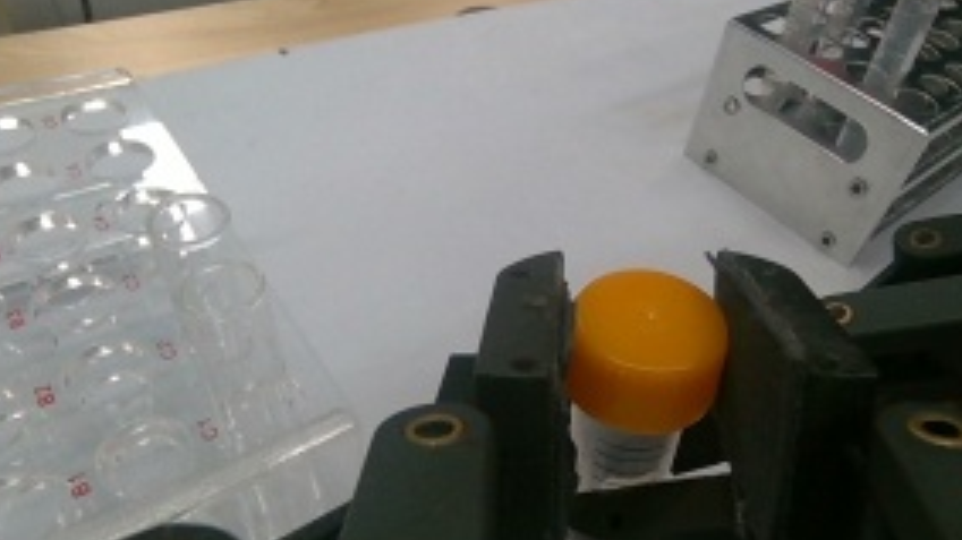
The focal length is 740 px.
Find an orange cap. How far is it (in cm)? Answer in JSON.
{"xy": [650, 337], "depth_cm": 9.2}
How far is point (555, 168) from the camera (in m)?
0.353
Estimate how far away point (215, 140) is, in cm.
32.6
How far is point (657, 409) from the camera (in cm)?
9.1
